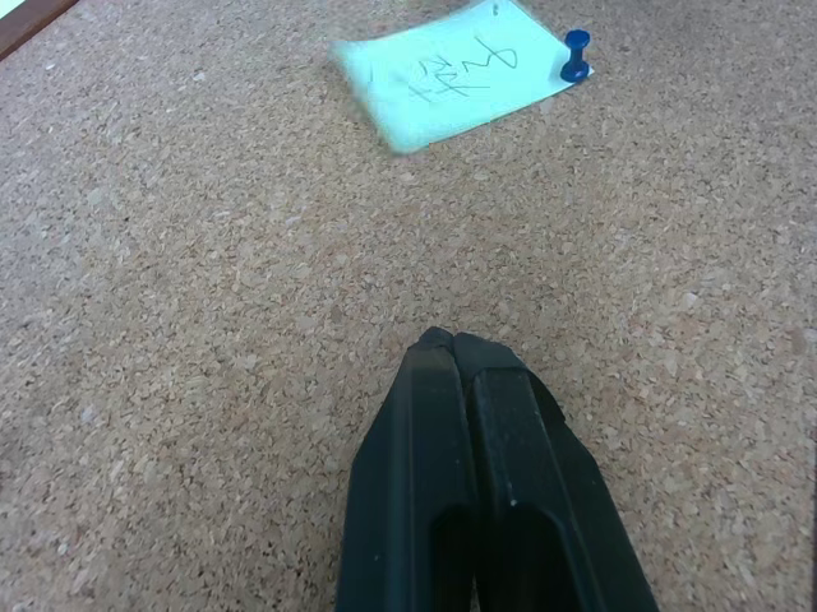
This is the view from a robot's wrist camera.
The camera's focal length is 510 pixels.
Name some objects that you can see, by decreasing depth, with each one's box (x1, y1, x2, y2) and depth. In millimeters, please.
light green paper note: [336, 0, 571, 153], 152 mm
blue push pin: [560, 29, 591, 83], 141 mm

